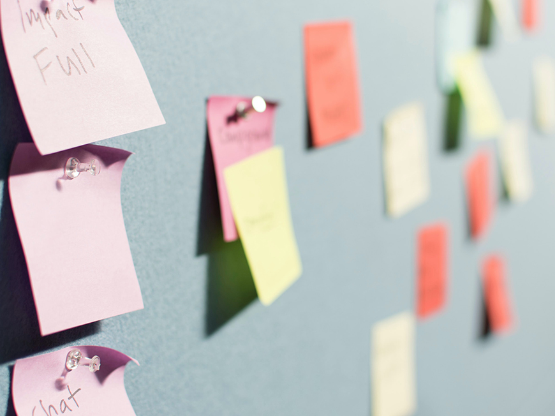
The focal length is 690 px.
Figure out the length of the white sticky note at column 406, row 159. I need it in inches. 3.1
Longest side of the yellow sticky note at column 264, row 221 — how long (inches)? 3.1
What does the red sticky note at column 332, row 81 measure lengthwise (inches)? 2.8
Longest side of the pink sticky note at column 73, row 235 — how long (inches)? 2.9
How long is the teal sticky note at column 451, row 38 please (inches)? 2.8
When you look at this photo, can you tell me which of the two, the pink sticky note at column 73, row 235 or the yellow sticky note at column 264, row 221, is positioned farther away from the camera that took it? yellow sticky note
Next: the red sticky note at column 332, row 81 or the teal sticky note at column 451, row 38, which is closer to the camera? red sticky note
